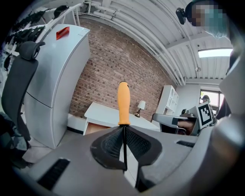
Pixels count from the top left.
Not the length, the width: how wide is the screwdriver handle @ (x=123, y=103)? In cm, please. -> 2.4
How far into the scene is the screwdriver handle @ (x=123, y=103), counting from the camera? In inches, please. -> 4.3
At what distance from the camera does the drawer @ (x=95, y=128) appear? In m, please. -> 0.653
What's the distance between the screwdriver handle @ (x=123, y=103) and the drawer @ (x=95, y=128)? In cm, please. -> 75.7
